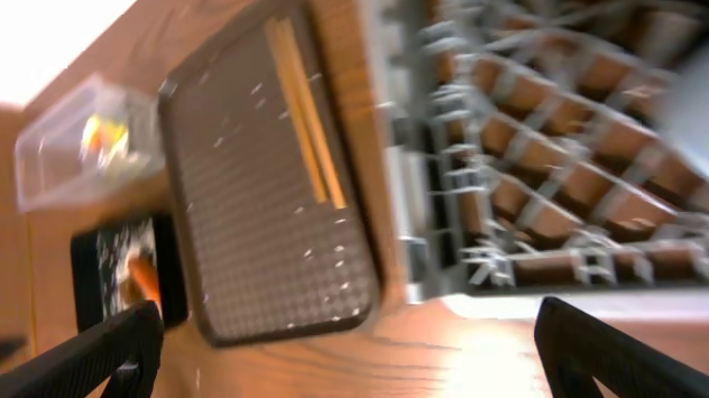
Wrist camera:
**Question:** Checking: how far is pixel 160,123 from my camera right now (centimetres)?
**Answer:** Depth: 55.4 centimetres.

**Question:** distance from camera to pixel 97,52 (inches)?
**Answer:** Approximately 27.6 inches.

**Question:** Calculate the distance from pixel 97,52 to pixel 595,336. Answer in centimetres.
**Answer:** Estimated: 89.3 centimetres.

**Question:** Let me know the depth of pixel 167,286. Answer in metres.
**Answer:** Maybe 0.532 metres.

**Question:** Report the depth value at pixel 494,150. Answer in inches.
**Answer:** I'd say 12.1 inches.

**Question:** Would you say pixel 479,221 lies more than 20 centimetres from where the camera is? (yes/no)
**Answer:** yes

